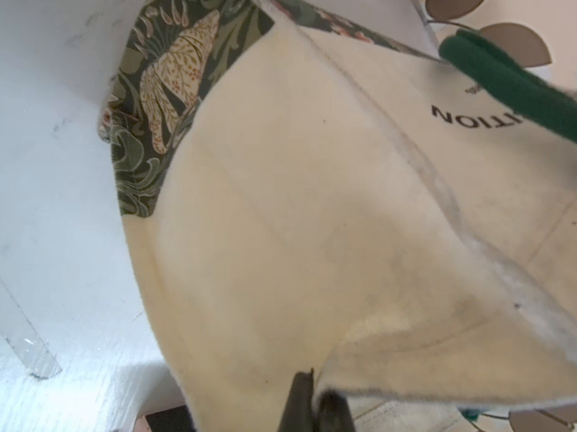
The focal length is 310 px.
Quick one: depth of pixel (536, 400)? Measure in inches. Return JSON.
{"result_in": 2.8}
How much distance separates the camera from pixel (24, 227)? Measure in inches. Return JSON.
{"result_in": 7.3}
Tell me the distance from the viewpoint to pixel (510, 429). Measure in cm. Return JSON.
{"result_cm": 62.7}
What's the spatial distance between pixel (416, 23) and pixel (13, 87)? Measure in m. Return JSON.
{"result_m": 0.423}
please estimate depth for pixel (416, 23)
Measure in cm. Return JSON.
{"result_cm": 39.8}
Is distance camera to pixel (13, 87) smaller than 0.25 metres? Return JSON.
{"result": true}
